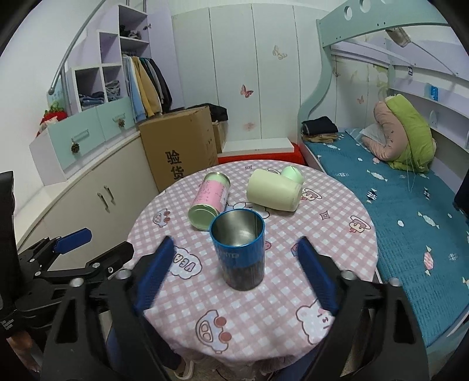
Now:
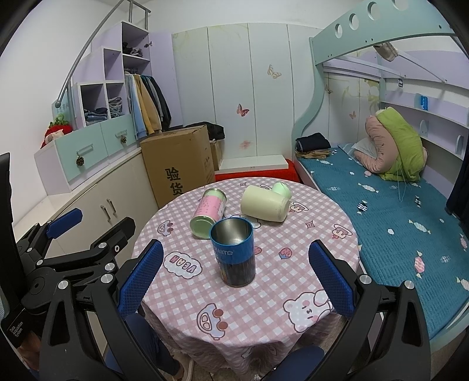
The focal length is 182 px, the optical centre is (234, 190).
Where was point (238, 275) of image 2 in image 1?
[243, 276]
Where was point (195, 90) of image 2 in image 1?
[197, 71]
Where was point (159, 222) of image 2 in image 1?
[154, 211]
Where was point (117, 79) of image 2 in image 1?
[114, 62]
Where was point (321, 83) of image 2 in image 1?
[328, 65]
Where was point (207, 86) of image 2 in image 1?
[210, 67]
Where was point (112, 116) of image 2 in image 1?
[109, 100]
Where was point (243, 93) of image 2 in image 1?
[247, 74]
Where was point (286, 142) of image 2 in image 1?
[292, 125]
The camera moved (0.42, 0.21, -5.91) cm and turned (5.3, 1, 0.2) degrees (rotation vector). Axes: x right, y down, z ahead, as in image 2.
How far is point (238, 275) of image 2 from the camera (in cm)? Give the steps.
Match in image 1: (243, 276)
Lens distortion: too large to triangulate
Depth by eye ≈ 27.0 cm
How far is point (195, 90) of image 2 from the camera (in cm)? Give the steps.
Match in image 1: (197, 71)
Lens distortion: too large to triangulate
Depth by eye ≈ 156.0 cm
